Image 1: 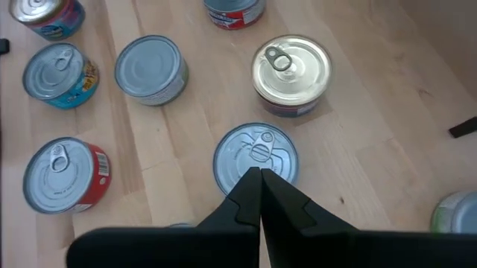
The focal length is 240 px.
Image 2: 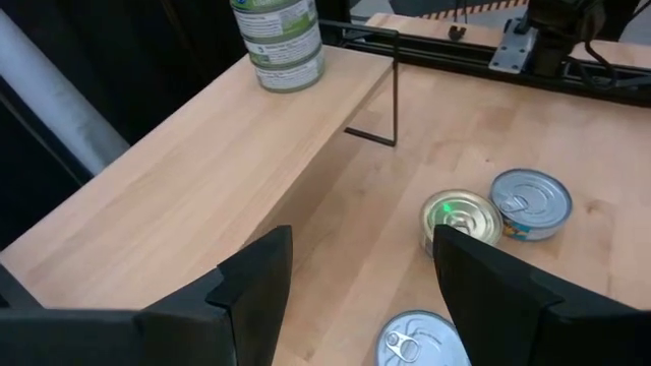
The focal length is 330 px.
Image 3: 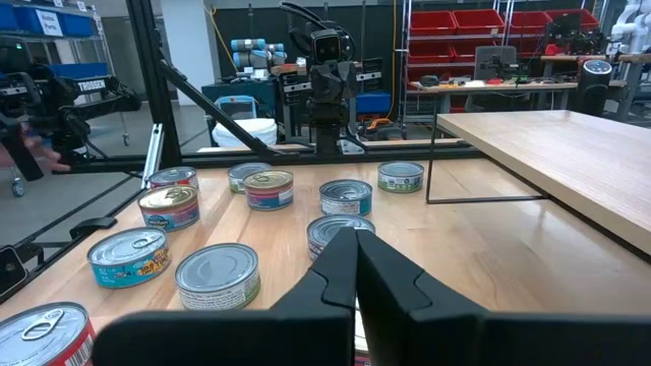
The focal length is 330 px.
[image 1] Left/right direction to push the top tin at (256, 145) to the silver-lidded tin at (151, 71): left.
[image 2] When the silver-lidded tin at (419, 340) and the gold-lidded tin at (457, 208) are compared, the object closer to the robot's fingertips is the silver-lidded tin.
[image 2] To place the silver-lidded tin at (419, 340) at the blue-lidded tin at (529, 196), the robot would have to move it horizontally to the right in the image.
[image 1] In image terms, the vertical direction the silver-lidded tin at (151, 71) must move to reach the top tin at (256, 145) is down.
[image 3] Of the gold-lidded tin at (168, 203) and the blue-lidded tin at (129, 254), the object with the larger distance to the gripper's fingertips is the gold-lidded tin.
